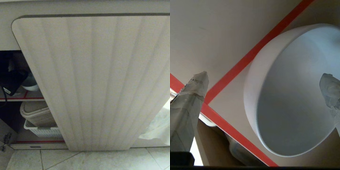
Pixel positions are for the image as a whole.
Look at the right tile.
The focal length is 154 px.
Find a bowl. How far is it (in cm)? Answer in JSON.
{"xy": [301, 94], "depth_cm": 16.9}
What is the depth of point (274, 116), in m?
0.155
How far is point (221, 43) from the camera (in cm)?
14.1
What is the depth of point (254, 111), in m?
0.103
